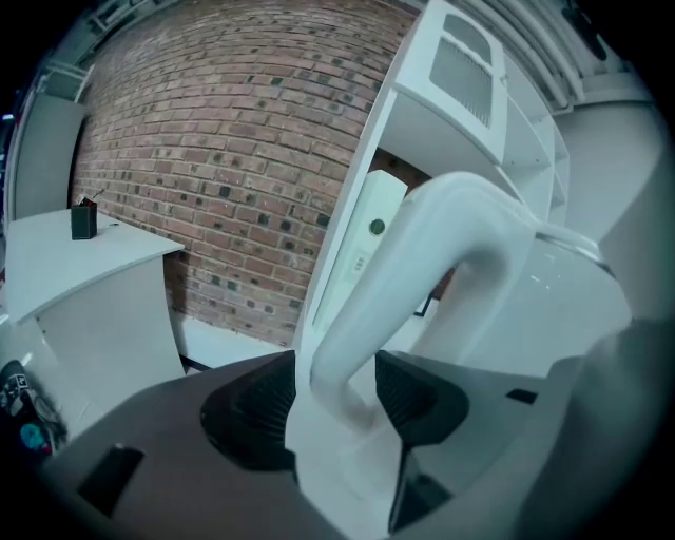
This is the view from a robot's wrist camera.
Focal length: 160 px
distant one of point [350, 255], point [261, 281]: Point [261, 281]
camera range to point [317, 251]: 605 mm
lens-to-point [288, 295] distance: 652 mm
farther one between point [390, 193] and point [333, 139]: Point [333, 139]
